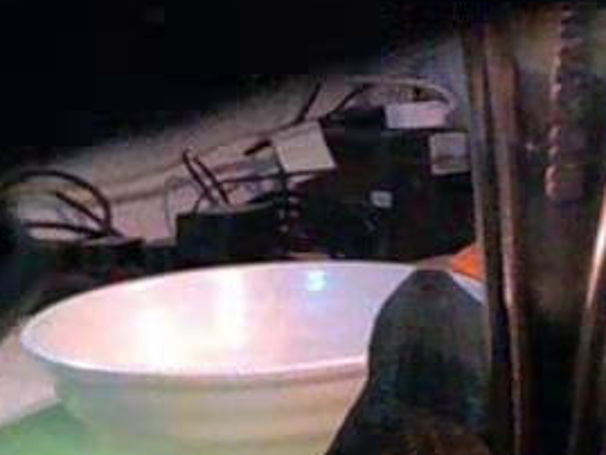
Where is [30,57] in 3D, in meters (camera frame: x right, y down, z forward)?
(-0.013, -0.008, 0.048)

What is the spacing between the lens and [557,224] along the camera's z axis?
6.4 centimetres

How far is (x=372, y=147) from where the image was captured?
74.3cm

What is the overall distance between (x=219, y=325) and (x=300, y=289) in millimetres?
37

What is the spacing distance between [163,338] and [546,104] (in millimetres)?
320

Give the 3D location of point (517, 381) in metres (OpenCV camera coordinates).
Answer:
(0.016, 0.012, 0.067)

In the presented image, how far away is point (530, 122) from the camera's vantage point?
64 mm

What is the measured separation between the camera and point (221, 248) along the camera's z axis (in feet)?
1.99

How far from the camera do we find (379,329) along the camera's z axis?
83mm

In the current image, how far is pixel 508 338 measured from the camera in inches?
2.64

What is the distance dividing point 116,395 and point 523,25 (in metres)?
0.23

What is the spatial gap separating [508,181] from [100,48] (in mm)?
31

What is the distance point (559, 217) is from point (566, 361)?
0.01 meters

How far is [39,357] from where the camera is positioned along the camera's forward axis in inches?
11.71

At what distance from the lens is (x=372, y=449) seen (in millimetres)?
66

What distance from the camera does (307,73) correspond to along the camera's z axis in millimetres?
47

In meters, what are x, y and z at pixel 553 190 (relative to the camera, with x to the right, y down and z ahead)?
(0.018, -0.003, 0.064)
